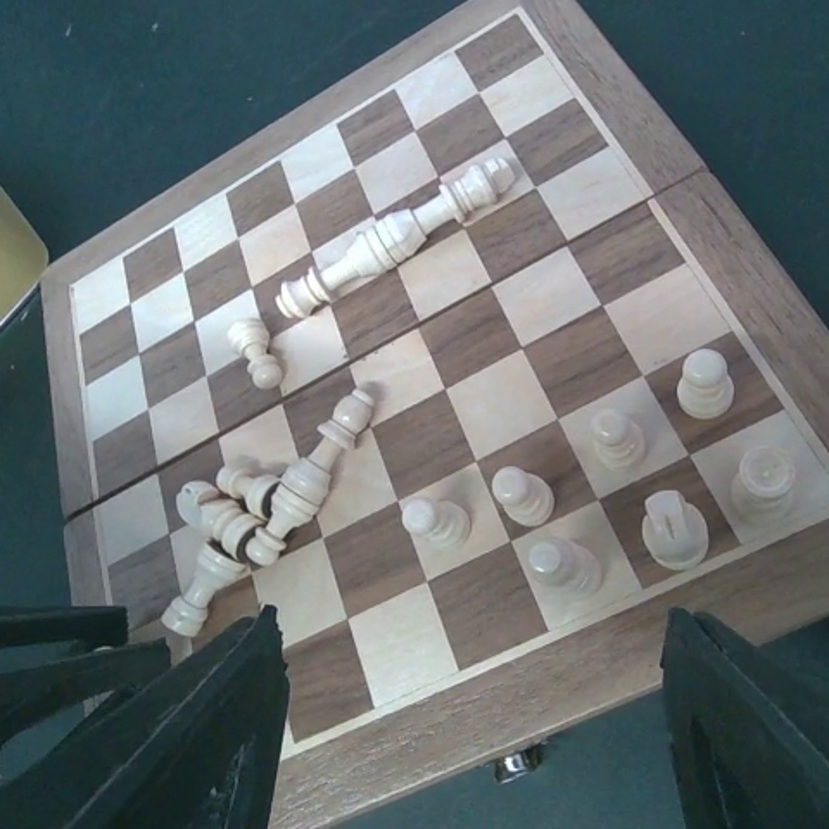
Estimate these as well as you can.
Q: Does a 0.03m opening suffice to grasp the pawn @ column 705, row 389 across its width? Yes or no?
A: yes
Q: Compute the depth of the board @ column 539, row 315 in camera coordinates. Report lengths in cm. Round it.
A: 24cm
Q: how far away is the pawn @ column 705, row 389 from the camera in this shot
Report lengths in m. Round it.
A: 0.19m
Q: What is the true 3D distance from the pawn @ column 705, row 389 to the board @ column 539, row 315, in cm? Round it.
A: 7cm
